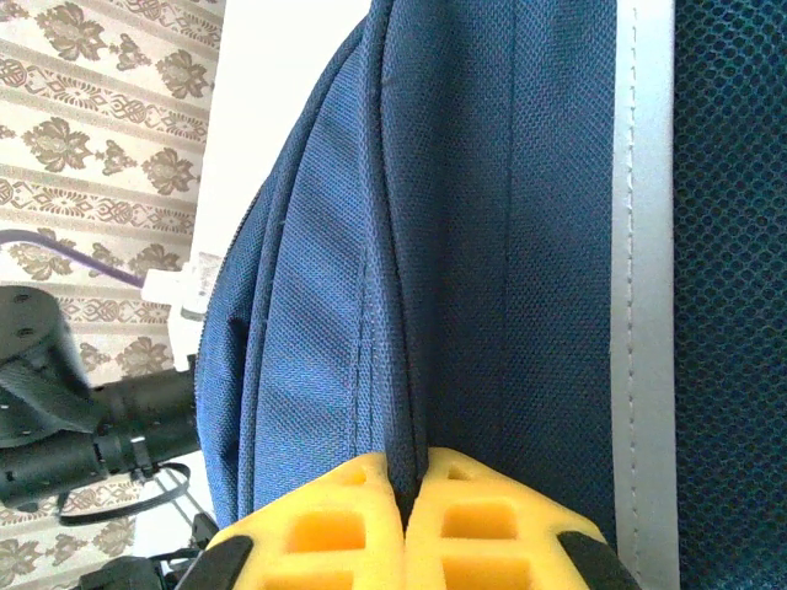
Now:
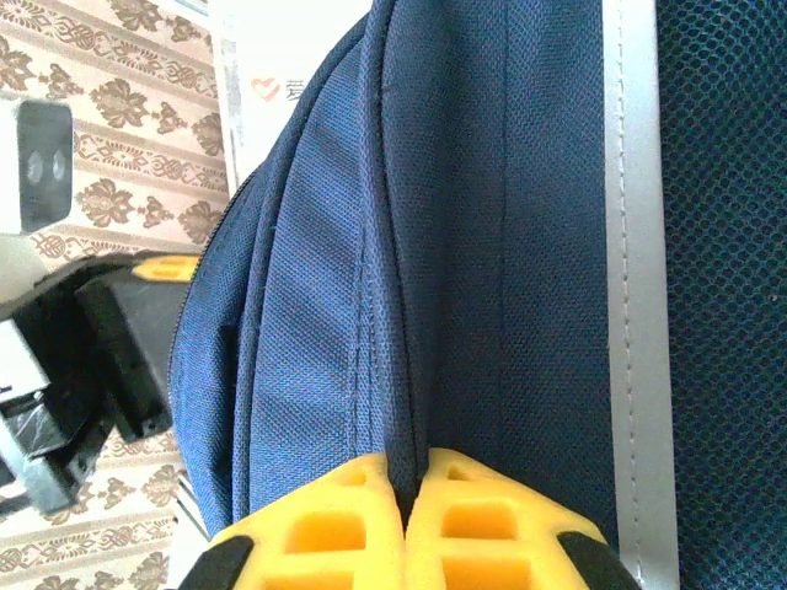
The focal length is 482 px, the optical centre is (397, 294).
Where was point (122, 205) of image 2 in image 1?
[79, 149]
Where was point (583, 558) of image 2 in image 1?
on the gripper
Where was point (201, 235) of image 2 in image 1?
[168, 185]
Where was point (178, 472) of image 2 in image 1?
hidden
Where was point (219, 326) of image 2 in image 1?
moved
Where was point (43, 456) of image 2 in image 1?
out of view
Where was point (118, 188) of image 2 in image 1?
[74, 129]
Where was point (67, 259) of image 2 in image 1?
[16, 206]
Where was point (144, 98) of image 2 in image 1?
[102, 28]
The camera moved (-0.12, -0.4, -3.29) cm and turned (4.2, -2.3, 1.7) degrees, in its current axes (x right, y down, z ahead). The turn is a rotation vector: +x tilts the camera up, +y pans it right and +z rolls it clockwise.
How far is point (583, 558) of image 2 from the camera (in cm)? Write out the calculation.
Same point in image 1: it moves with the camera, so can't triangulate
Estimated depth: about 5.6 cm
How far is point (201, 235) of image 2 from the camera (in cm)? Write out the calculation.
Same point in image 1: (168, 185)
Lens distortion: small
Corrected for the turn = (168, 185) rotated by (-4.2, 2.3, -1.7) degrees = (192, 230)
Disparity in x = 192 - 201 = -9 px, too small to triangulate
Estimated depth: about 76.1 cm
